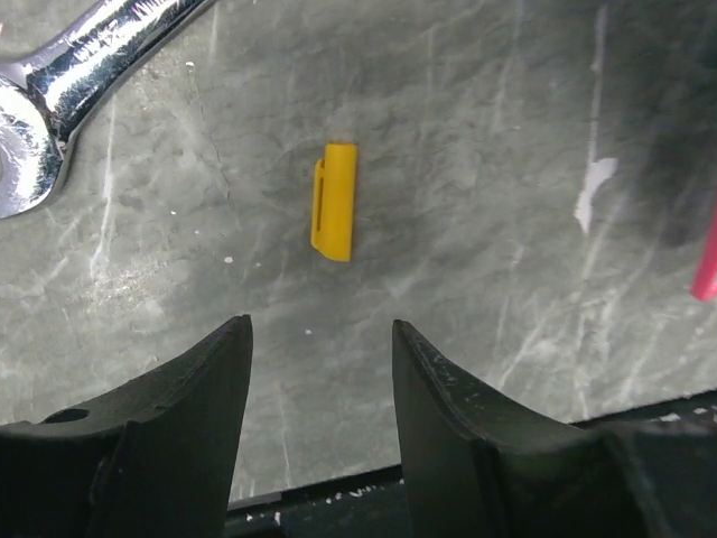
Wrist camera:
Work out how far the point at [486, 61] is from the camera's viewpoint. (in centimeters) 17.6 centimeters
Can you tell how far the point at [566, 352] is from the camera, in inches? 9.2 inches
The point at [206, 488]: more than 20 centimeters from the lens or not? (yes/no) no
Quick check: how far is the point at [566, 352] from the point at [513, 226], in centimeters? 7.3 centimeters
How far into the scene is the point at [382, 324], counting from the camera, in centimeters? 20.5 centimeters
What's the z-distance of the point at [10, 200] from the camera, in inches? 5.9 inches
